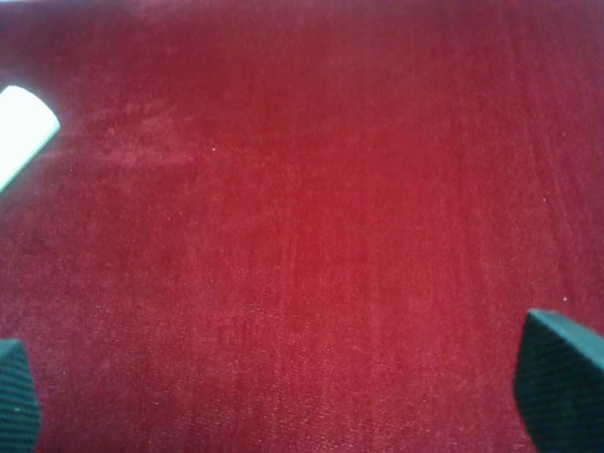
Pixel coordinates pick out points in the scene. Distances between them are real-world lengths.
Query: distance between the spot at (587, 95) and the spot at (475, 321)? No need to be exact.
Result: I'd say 9 in.
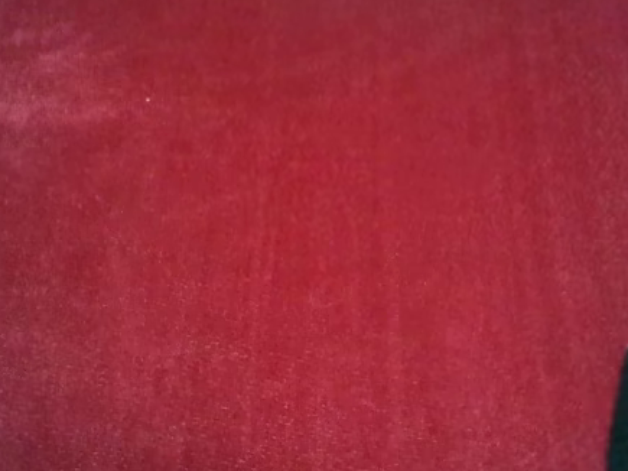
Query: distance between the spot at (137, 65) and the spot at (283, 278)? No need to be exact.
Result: I'd say 6 in.
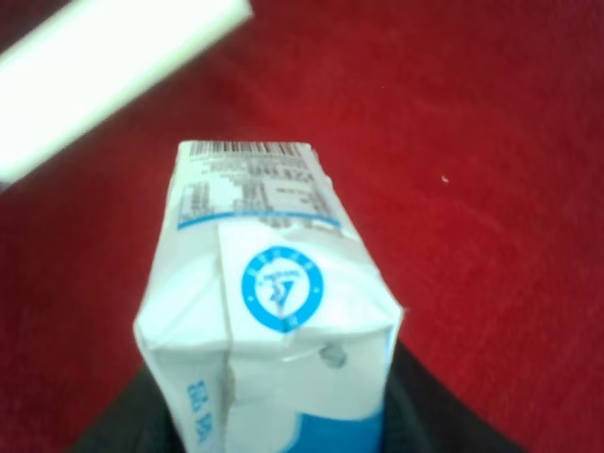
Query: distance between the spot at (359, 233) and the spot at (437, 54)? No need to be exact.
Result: I'd say 4 in.
